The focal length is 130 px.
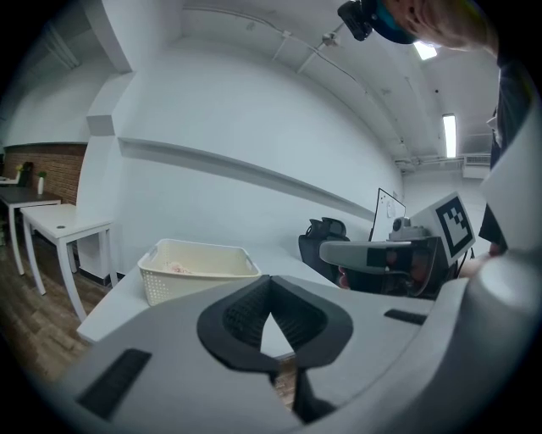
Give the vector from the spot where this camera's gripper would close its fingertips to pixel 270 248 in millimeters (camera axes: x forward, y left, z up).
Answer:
(1051, 18, -259)

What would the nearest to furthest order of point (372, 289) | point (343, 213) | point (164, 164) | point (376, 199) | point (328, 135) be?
1. point (372, 289)
2. point (164, 164)
3. point (328, 135)
4. point (343, 213)
5. point (376, 199)

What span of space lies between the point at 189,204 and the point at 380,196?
2.392 m

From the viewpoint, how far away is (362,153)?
187.3cm

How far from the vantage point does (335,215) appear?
184.0 cm

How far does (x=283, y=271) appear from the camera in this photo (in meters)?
0.723

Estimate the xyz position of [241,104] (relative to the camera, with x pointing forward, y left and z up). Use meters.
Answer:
(1.028, 0.299, 1.108)

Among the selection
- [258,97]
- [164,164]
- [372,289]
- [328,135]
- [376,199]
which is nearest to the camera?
[372,289]

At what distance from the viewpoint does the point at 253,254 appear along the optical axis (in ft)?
2.959

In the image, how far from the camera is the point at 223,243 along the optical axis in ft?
3.495

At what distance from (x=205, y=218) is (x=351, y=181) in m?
2.020

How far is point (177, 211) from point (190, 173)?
14.84 inches

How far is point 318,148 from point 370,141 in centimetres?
165.1

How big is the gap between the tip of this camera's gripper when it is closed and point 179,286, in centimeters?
31.9

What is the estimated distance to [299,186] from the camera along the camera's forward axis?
5.027ft

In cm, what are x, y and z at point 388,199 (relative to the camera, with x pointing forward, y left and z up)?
(157.8, -181.7, 24.2)

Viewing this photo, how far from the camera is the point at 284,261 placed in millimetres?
907

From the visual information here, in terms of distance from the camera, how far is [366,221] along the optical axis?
88.72 inches

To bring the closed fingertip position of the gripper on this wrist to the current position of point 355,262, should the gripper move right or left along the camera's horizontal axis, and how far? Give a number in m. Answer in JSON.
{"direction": "right", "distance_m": 0.087}

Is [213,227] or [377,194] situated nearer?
[213,227]

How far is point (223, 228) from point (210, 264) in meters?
0.734

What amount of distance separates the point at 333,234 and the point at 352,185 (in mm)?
1063

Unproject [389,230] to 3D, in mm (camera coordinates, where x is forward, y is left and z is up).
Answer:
(1658, -1953, -262)

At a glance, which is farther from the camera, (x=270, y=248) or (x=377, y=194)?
(x=377, y=194)

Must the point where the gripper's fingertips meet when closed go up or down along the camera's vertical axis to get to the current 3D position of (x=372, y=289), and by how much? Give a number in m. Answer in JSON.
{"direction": "down", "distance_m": 0.043}

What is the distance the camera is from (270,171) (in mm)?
1270
